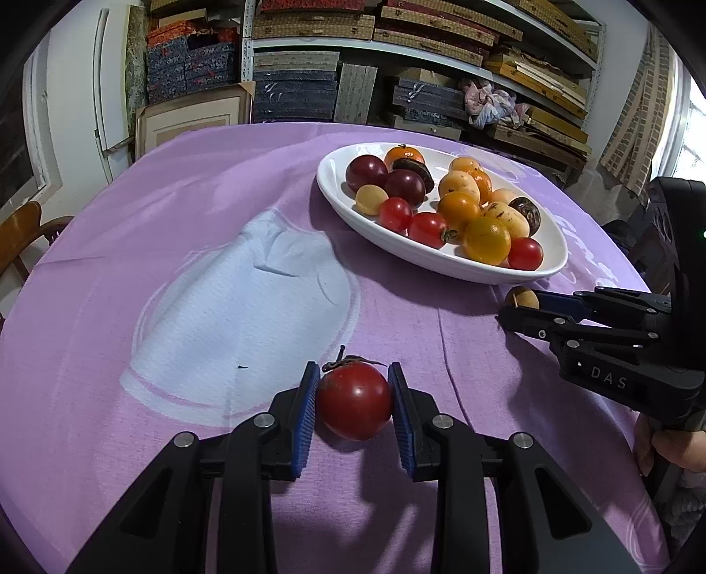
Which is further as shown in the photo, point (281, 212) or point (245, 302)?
point (281, 212)

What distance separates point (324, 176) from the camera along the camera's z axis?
216mm

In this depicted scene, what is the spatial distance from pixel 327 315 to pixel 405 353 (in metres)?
0.05

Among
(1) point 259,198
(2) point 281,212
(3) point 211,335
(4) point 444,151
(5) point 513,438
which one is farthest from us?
(4) point 444,151

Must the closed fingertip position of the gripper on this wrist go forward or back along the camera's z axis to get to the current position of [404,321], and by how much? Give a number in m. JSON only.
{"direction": "forward", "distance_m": 0.036}

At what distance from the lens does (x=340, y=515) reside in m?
0.09

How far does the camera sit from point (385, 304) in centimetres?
17.3

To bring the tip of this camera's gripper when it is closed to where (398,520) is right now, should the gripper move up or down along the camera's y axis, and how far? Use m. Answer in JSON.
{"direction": "down", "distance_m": 0.062}

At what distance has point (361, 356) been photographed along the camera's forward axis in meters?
0.15

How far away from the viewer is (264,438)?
7.1 centimetres

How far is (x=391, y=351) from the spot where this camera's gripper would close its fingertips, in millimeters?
30

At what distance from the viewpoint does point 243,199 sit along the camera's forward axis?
0.798ft

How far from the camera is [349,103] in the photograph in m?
1.04

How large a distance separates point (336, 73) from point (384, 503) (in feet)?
4.71

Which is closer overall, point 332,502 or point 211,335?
point 332,502

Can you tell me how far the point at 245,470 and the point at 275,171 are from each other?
30.2cm

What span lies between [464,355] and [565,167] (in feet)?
5.79

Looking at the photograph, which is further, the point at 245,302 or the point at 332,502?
the point at 245,302

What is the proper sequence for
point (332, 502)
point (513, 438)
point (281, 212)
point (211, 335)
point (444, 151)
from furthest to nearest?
point (444, 151)
point (281, 212)
point (211, 335)
point (332, 502)
point (513, 438)

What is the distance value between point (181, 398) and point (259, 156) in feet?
0.99

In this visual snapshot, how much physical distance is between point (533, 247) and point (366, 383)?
0.17m

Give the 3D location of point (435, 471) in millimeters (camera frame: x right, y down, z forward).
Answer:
(23, 49, 65)

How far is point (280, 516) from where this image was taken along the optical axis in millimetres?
86

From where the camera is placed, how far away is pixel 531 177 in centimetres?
48.5

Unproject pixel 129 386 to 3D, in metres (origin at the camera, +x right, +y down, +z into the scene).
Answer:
(-0.121, 0.046, 0.104)

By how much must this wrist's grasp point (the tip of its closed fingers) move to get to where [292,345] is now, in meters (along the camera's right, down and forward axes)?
(-0.034, -0.010, 0.015)

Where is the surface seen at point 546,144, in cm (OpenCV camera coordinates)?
(102.7, -84.0, 100.3)
